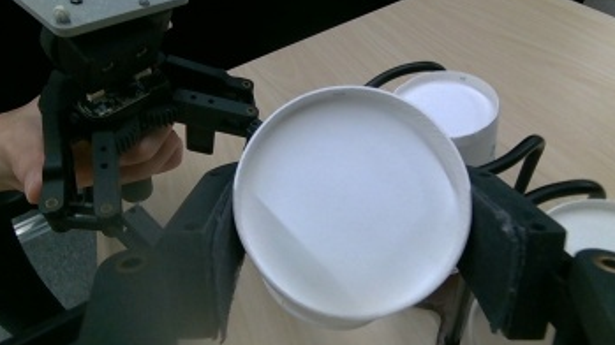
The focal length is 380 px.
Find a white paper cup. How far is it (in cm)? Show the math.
Position in the image: (351, 183)
Edge pixels: (299, 97), (404, 306)
Apparent span = √((404 - 299)² + (306 - 97)²) = 234 px
Real span ≈ 5.0 cm
Distance = focal length × real span / apparent span = 380 × 5.0 / 234 = 8.1 cm
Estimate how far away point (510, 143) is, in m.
0.339
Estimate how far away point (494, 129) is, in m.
0.185
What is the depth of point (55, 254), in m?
1.220
